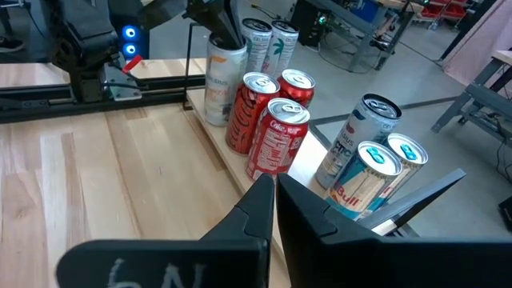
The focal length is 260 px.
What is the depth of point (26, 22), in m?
2.06
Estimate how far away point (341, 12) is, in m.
3.07
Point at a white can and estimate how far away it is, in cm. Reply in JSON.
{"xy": [226, 61], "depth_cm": 38.4}
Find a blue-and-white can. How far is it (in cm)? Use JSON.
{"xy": [372, 170], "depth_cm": 27.7}
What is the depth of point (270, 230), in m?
0.07
